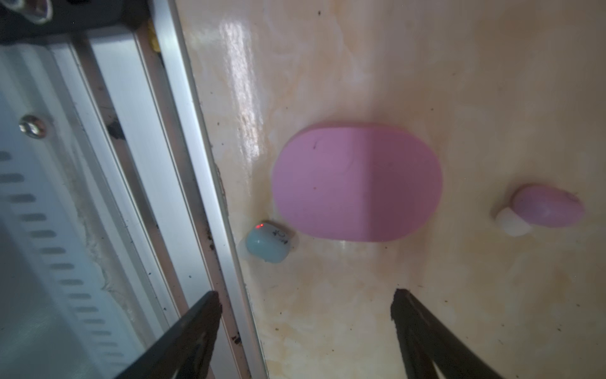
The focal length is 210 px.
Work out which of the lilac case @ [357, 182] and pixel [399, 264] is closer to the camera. the lilac case @ [357, 182]
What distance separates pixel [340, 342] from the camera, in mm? 138 millimetres
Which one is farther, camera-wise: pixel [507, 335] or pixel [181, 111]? pixel [507, 335]
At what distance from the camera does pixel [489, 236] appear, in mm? 105 millimetres
